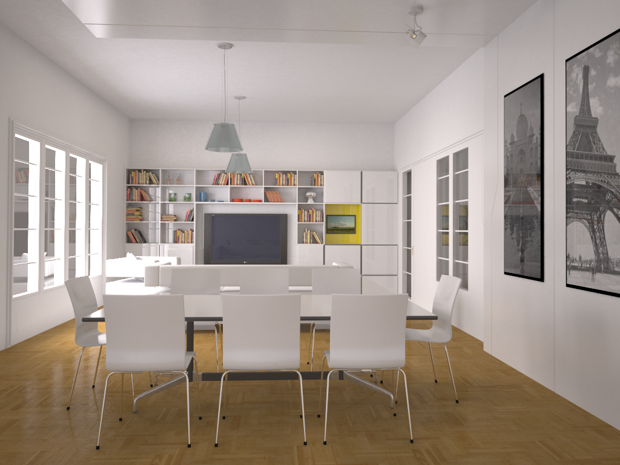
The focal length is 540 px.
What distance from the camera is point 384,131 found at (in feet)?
36.5

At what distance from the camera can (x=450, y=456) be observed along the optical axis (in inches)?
123

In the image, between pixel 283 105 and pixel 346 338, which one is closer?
pixel 346 338

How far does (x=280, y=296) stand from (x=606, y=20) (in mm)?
2926

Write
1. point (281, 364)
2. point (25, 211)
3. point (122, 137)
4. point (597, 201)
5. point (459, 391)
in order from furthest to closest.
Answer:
point (122, 137) > point (25, 211) > point (459, 391) > point (597, 201) > point (281, 364)

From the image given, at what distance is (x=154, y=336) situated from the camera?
10.6 feet

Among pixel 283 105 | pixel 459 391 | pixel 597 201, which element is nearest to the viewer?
pixel 597 201

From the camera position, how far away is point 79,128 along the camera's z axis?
7997 millimetres

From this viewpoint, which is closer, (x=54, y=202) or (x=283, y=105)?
(x=54, y=202)

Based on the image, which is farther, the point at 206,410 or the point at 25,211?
the point at 25,211

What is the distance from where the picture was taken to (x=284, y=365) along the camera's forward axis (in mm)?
3294

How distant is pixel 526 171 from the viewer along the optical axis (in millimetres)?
4847

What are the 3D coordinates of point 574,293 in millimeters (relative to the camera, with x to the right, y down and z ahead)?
(2015, 548, 4083)

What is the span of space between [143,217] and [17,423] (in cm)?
736

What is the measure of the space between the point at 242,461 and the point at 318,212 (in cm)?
780

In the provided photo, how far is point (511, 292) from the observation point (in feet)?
17.0

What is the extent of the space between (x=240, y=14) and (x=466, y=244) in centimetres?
403

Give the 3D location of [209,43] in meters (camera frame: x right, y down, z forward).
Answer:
(-1.19, -2.10, 6.35)

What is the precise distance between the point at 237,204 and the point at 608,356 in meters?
8.07

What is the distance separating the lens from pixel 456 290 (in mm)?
4170

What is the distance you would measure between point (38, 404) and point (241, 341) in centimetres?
187

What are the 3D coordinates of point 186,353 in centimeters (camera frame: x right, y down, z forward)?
(-83, 89, 361)

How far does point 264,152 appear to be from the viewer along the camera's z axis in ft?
36.0
